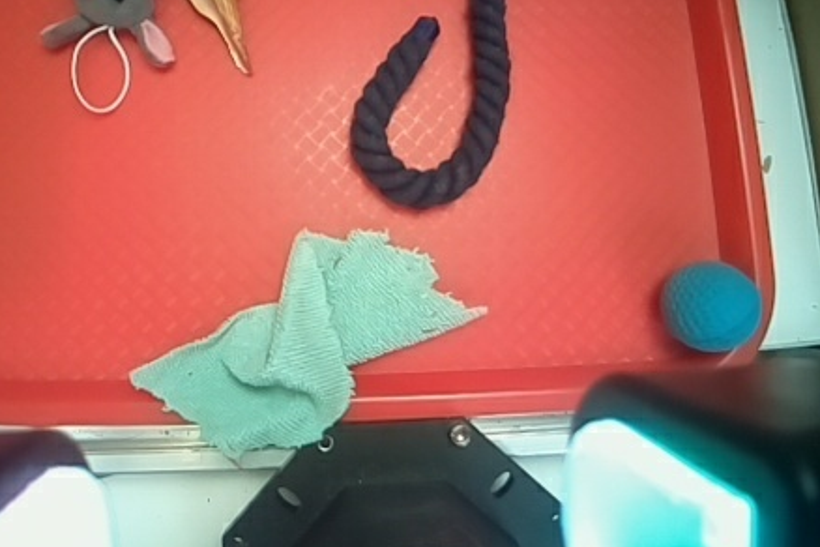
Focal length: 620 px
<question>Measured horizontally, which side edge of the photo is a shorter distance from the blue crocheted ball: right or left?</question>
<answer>right</answer>
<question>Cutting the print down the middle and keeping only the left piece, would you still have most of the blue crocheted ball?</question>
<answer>no</answer>
